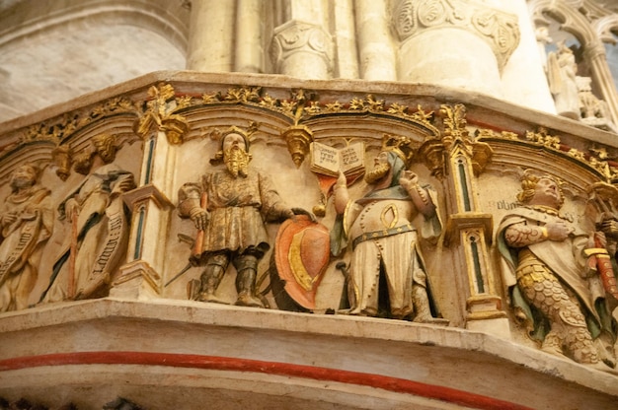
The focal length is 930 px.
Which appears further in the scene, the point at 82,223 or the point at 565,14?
the point at 565,14

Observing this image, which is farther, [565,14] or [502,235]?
[565,14]

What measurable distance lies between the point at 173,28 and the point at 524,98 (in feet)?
14.9

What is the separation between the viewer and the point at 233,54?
7.75m

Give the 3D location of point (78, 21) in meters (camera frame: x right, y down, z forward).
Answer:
(-2.71, -2.17, 11.00)

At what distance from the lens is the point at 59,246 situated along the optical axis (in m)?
5.15

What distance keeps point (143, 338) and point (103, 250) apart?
28.2 inches

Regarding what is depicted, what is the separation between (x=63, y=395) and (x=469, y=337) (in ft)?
6.30

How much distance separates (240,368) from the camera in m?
4.14

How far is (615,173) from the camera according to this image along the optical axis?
16.3 feet

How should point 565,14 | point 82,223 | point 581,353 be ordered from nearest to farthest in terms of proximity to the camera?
point 581,353
point 82,223
point 565,14

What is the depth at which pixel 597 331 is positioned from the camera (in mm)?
4328

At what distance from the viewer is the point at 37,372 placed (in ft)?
14.5

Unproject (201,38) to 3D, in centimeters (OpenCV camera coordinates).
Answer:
(-91, -141, 792)

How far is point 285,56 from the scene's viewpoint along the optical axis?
7234 mm

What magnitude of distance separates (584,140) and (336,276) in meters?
1.62

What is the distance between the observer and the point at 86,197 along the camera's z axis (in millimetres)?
5133

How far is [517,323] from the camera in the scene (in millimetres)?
4328

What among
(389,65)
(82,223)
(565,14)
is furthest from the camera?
(565,14)

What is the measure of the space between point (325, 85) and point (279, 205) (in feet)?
2.75

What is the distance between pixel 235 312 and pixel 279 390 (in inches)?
15.4

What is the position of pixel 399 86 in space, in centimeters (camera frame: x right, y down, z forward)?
(50, -66, 520)
